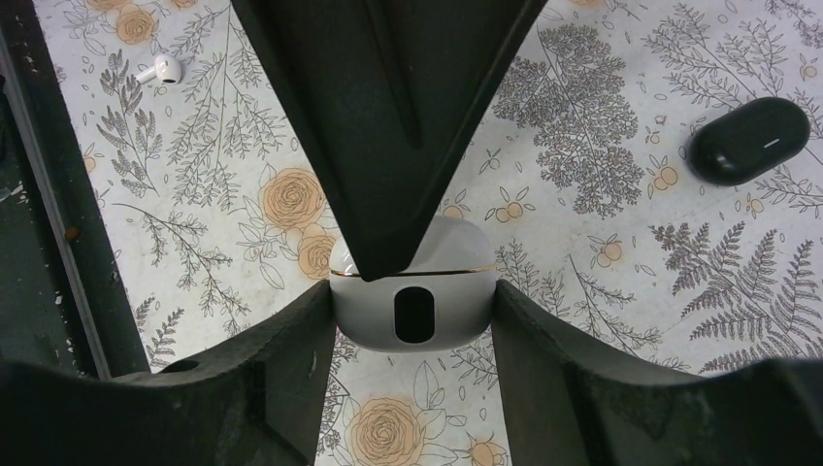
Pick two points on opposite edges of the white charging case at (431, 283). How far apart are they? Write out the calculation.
True span ≈ 5.1 cm
Edge pixels: (333, 297), (495, 275)
Apparent span = √((495 - 333)² + (297 - 275)²) = 163 px
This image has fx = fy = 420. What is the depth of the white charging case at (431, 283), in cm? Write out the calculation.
Distance = focal length × true span / apparent span = 420 × 5.1 / 163 = 13.1 cm
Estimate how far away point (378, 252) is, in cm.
10.4
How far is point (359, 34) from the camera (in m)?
0.083
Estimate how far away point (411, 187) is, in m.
0.097
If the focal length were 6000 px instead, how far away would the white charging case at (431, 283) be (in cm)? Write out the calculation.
Distance = focal length × true span / apparent span = 6000 × 5.1 / 163 = 187.7 cm
